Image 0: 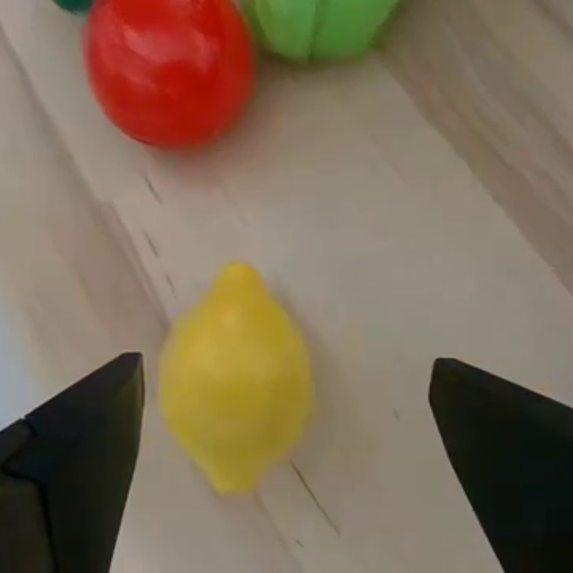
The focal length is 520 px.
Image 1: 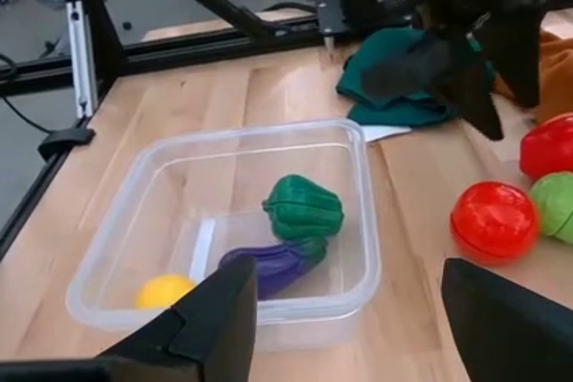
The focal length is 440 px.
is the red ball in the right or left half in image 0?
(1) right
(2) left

(2)

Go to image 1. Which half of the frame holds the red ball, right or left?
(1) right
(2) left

(1)

